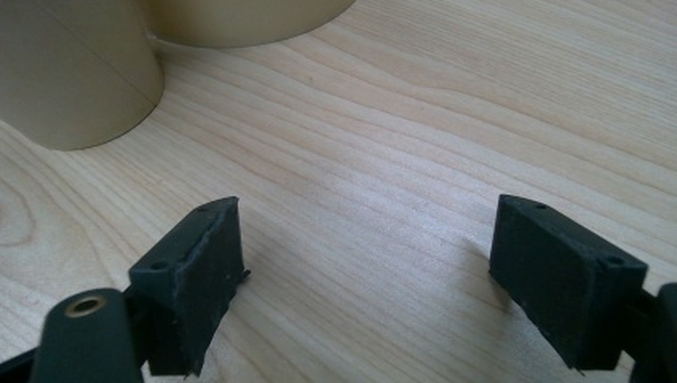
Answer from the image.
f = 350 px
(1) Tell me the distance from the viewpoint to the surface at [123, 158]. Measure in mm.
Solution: 123
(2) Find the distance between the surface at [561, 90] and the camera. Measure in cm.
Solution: 14.1
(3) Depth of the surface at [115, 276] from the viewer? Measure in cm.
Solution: 10.2
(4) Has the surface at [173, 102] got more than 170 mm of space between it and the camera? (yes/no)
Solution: no
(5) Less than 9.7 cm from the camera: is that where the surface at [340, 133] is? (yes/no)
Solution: no
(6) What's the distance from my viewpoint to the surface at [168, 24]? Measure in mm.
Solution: 146
